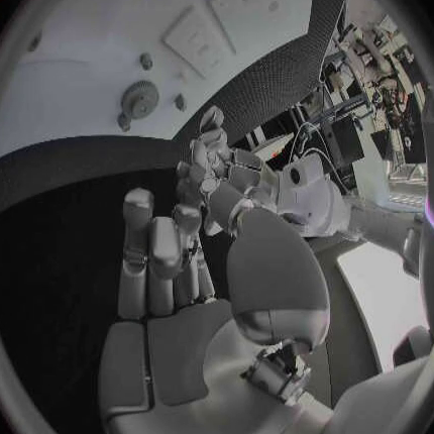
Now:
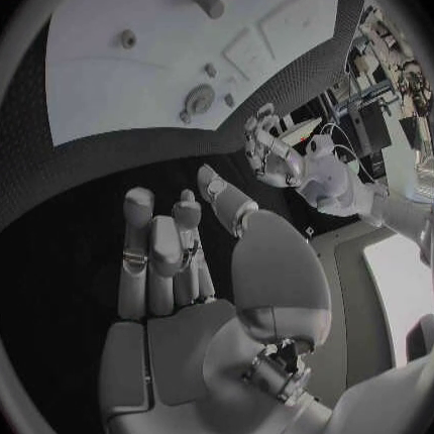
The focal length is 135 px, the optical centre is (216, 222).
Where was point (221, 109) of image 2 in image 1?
[172, 114]
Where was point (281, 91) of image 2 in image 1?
[247, 96]
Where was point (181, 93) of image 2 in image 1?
[115, 93]
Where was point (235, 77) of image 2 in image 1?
[184, 72]
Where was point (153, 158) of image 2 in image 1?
[100, 171]
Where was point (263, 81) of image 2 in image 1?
[223, 81]
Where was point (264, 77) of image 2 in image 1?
[224, 75]
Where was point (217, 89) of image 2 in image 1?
[161, 87]
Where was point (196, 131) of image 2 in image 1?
[146, 140]
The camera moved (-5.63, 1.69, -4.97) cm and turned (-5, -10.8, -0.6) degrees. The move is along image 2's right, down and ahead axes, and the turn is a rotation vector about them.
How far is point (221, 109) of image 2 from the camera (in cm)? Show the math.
Same point in image 1: (172, 114)
Lens distortion: too large to triangulate
Depth by eye ≈ 29.2 cm
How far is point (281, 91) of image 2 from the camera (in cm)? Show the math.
Same point in image 1: (247, 96)
Lens distortion: too large to triangulate
Depth by eye ≈ 31.9 cm
